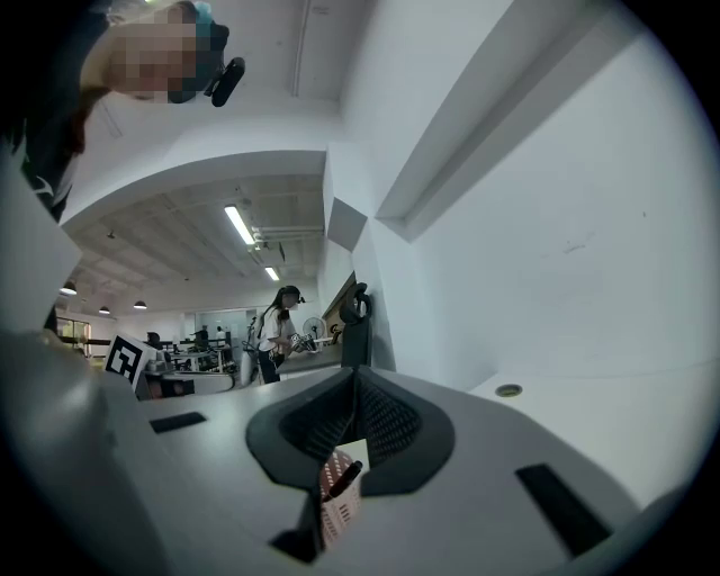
The point at column 258, row 275 is at a depth of 556.7cm.
Relative to the camera, the point at column 512, row 356 sits at a depth of 37.0cm.
Of the pair the point at column 386, row 219 and the point at column 459, row 311, the one farther out is the point at column 386, row 219.
The point at column 239, row 227 has a depth from the camera of 260.4cm.
